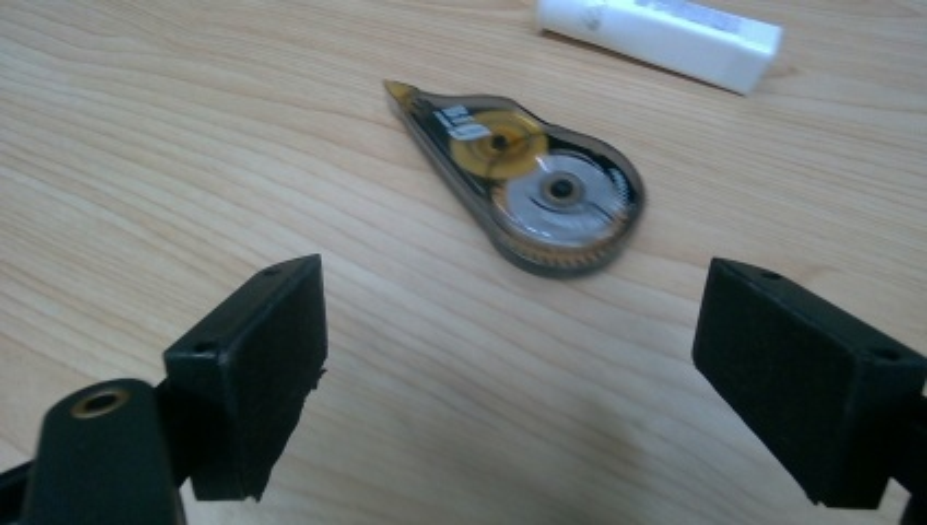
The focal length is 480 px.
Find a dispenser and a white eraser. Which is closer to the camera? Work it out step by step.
Dispenser: pixel (521, 184), depth ≈ 14.4 cm
White eraser: pixel (659, 33), depth ≈ 18.0 cm
Comparison: 14.4 < 18.0
Answer: dispenser
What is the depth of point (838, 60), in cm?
19.6
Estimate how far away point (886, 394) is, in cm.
6.3
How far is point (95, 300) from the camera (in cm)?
14.0
